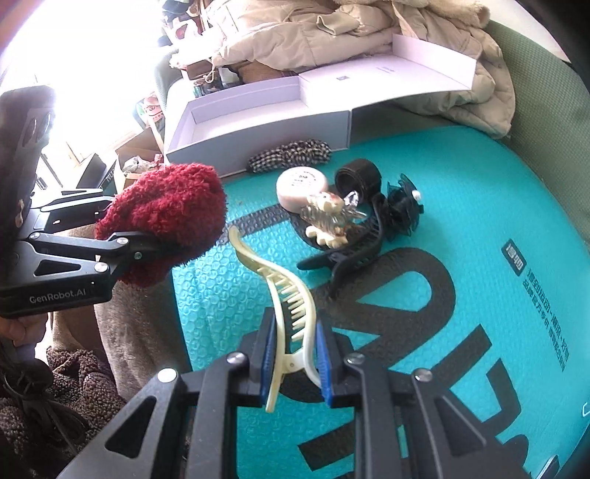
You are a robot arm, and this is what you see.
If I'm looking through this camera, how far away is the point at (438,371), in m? The camera is 0.128 m from the point at (438,371).
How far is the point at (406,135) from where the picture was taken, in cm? About 28.8 cm.
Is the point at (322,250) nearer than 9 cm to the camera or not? No
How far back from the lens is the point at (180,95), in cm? The point at (180,95) sits about 56.7 cm away.
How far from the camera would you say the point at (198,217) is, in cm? Depth: 12.7 cm.
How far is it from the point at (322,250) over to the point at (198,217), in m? Close to 0.106 m.
